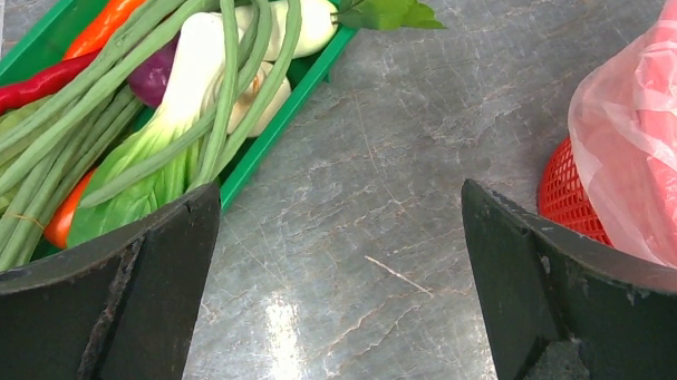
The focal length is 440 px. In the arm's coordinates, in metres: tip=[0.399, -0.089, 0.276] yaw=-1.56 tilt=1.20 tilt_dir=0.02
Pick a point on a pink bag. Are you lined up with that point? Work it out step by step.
Pink bag: at (632, 109)
Spot straight below the gripper: (348, 254)
Error right in the image ~ 0.140 m
Error up in the image ~ 0.049 m
Image right, in the arm's axes = (cos(yaw), sin(yaw)) = (cos(-1.56), sin(-1.56)) = (0.011, -1.000)
Image up, in the arm's axes = (-sin(yaw), cos(yaw)) = (1.000, 0.011)
Move = error right * image right + error up * image up = 0.140 * (0.011, -1.000) + 0.049 * (1.000, 0.011) = (0.051, -0.139) m
Goal = tip + move = (0.399, -0.089) + (0.051, -0.139) = (0.450, -0.228) m
Length of the move = sqrt(0.051**2 + (-0.139)**2) = 0.148 m
Lined up (within 0.02 m)? 0.148 >= 0.02, so no
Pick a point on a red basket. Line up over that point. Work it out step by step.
Red basket: at (563, 203)
Spot straight below the gripper: (348, 254)
Error right in the image ~ 0.170 m
Error up in the image ~ 0.032 m
Image right, in the arm's axes = (cos(yaw), sin(yaw)) = (cos(-1.56), sin(-1.56)) = (0.011, -1.000)
Image up, in the arm's axes = (-sin(yaw), cos(yaw)) = (1.000, 0.011)
Move = error right * image right + error up * image up = 0.170 * (0.011, -1.000) + 0.032 * (1.000, 0.011) = (0.034, -0.170) m
Goal = tip + move = (0.399, -0.089) + (0.034, -0.170) = (0.433, -0.259) m
Length of the move = sqrt(0.034**2 + (-0.170)**2) = 0.173 m
Lined up to begin with (within 0.02 m)? 0.173 >= 0.02, so no
